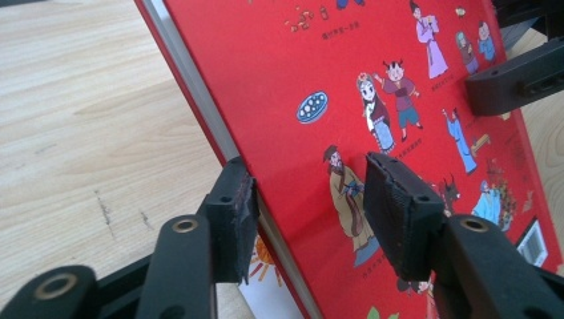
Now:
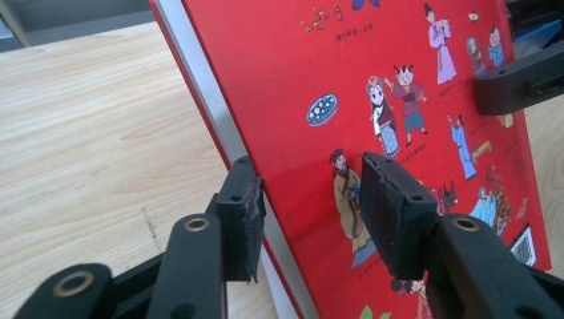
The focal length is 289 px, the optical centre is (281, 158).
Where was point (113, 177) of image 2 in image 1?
[62, 156]
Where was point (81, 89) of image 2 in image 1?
[28, 59]
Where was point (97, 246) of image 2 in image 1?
[37, 234]
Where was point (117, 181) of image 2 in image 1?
[67, 160]
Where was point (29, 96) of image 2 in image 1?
out of view
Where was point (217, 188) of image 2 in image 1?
[184, 167]
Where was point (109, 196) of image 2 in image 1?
[56, 177]
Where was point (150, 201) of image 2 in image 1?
[105, 182]
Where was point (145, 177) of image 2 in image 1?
[100, 156]
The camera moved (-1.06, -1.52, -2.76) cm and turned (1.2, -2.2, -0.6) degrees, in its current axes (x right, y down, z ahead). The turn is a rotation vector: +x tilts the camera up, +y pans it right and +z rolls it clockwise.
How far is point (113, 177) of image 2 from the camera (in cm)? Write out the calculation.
In image 1: (62, 156)
Lens distortion: small
Without the rotation = (62, 156) rotated by (-1.2, 2.2, 0.6) degrees = (79, 160)
Parallax in x = 79 - 113 = -34 px
Pixels from centre = 79 - 281 = -202 px
Depth = (focal length × move right - pixels from centre × move ahead) / parallax = (289 × (-1.06) - (-202) × (-2.76)) / (-34) = (-306.34 - 557.52) / (-34) = -863.86 / (-34) = 25.4 cm
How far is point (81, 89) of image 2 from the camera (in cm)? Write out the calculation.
In image 1: (28, 59)
Lens distortion: small
Without the rotation = (28, 59) rotated by (-1.2, 2.2, 0.6) degrees = (50, 66)
Parallax in x = 50 - 81 = -31 px
Pixels from centre = 50 - 281 = -231 px
Depth = (focal length × move right - pixels from centre × move ahead) / parallax = (289 × (-1.06) - (-231) × (-2.76)) / (-31) = (-306.34 - 637.56) / (-31) = -943.9 / (-31) = 30.4 cm
